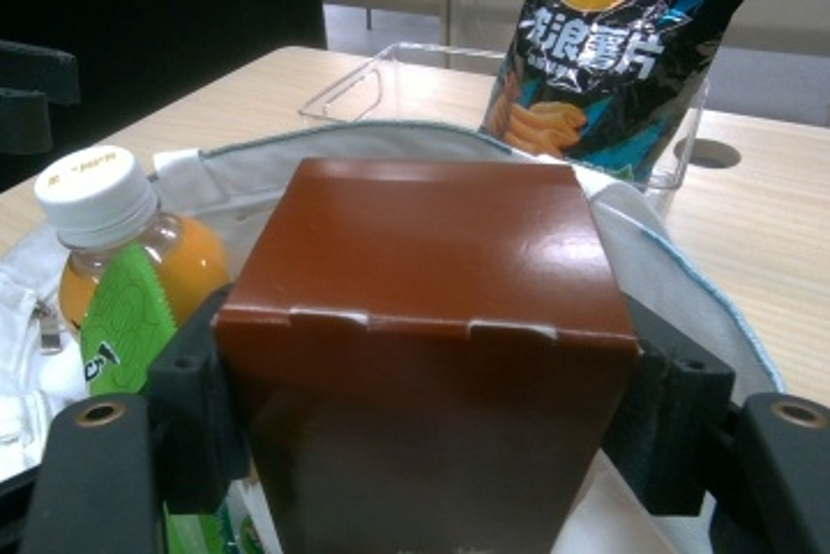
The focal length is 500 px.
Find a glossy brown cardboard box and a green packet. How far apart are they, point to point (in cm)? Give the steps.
Glossy brown cardboard box: pixel (432, 347), depth ≈ 7.0 cm
Green packet: pixel (125, 317), depth ≈ 13.9 cm
Gap across the image ≈ 7.6 cm
Depth gap = 13.9 - 7.0 = 6.9 cm
Total distance = sqrt(gap across the image^2 + depth gap^2) = sqrt(7.6^2 + 6.9^2) = 10.3 cm
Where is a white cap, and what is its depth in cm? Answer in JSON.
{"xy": [97, 195], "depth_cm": 14.0}
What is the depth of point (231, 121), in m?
0.549
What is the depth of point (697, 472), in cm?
7.1
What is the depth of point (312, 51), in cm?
68.4
